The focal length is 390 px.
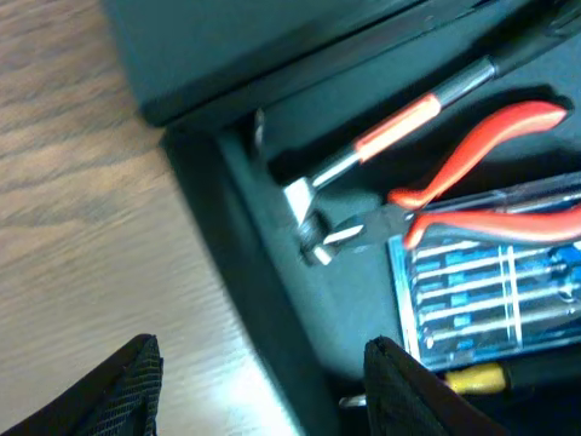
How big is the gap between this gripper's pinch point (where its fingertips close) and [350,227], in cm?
7.0

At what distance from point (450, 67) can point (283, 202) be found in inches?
3.41

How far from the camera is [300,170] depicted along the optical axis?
0.166 m

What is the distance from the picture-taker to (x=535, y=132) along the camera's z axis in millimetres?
170

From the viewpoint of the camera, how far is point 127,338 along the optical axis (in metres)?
0.181

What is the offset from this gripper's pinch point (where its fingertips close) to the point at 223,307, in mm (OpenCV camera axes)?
(-24, 7, 86)

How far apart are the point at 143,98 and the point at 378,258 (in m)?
0.121

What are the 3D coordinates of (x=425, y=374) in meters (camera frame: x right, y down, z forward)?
(0.025, 0.029, 0.075)

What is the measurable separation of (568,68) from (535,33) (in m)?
0.022

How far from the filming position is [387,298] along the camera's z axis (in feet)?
0.581

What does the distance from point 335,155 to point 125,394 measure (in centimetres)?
11.6

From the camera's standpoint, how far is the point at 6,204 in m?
0.165

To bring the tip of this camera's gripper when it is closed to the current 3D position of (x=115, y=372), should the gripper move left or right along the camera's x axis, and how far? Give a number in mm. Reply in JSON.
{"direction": "left", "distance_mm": 25}

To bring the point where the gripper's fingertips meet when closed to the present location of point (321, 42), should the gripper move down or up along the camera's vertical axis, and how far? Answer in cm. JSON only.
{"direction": "up", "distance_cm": 7.2}

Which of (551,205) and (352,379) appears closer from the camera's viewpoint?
(551,205)

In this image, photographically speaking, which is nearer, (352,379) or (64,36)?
(64,36)

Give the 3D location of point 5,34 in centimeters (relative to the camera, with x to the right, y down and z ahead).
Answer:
(-11.6, -7.5, 15.2)

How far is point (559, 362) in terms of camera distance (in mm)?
177

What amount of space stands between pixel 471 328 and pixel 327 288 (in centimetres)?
6.5

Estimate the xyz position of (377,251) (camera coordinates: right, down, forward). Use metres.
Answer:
(0.037, 0.014, 0.172)

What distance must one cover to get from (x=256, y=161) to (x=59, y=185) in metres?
0.087

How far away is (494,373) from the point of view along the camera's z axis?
18.0 cm

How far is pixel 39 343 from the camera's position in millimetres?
179

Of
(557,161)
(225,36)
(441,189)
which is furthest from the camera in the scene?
(557,161)

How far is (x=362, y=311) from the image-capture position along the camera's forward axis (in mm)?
178

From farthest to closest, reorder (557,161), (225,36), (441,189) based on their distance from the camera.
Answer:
(557,161) > (441,189) > (225,36)

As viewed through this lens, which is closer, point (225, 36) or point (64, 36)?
point (225, 36)
